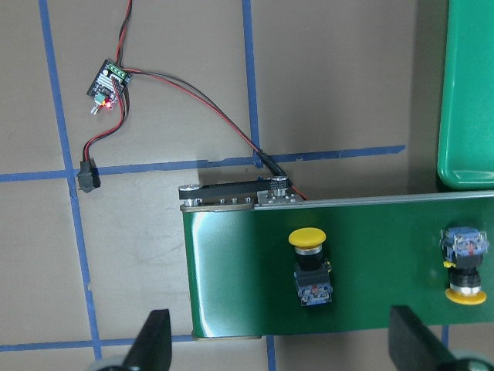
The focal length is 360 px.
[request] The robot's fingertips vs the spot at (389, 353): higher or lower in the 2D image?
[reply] Higher
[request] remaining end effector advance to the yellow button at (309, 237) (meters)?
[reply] 0.218 m
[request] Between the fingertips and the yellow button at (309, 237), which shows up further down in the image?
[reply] The fingertips
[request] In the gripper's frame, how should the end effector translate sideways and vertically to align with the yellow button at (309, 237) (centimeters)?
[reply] Right 5.0 cm, down 2.1 cm
